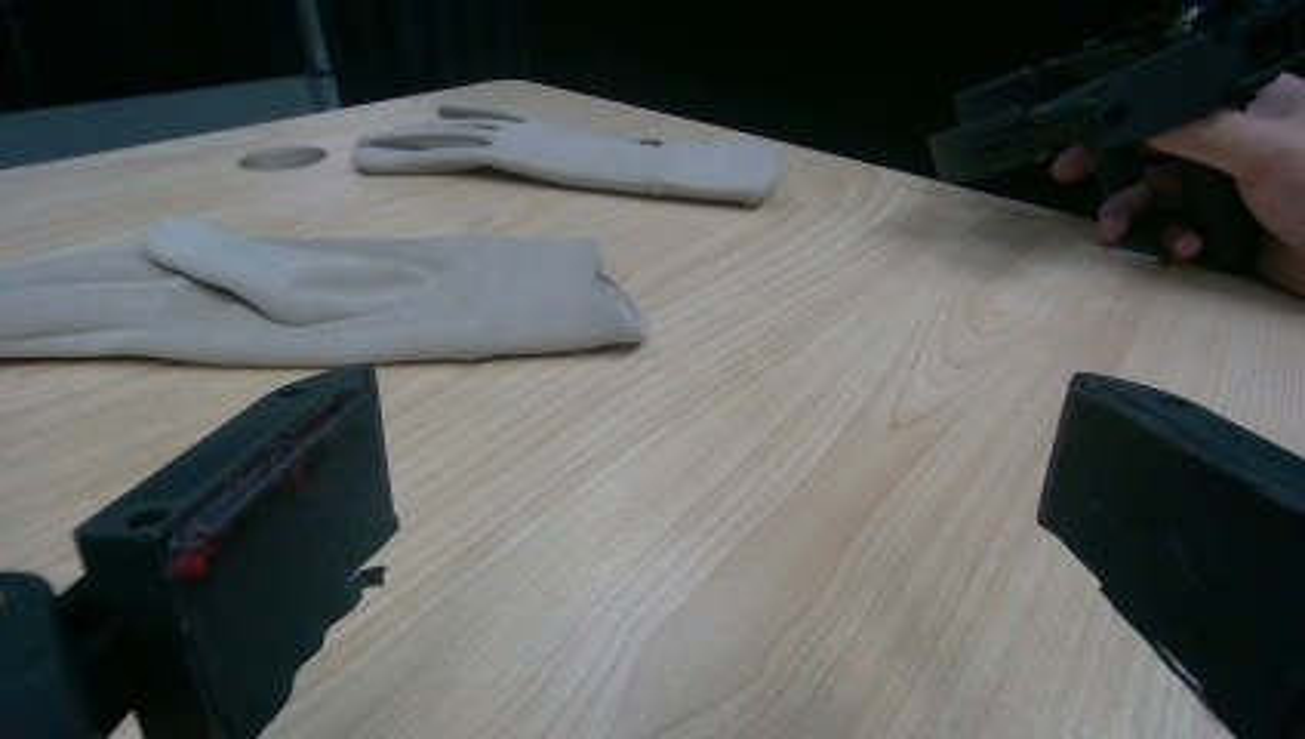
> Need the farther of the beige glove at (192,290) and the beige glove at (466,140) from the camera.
The beige glove at (466,140) sits farther back.
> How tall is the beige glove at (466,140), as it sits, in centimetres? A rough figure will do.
It stands 2 cm high.
